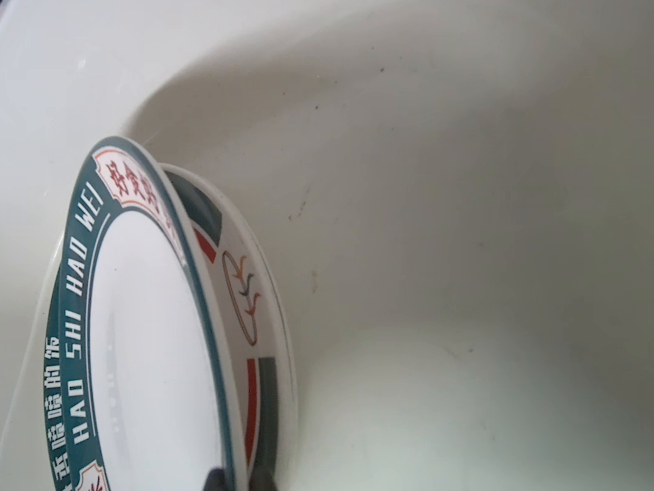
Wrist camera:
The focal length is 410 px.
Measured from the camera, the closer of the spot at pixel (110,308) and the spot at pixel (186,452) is the spot at pixel (186,452).
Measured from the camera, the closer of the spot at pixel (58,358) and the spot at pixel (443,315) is the spot at pixel (443,315).
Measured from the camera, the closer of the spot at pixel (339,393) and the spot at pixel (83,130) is the spot at pixel (339,393).
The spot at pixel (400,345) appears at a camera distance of 130 mm.
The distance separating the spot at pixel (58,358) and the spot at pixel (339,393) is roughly 157 mm.
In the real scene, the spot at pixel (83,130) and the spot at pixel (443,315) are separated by 164 mm, point to point.
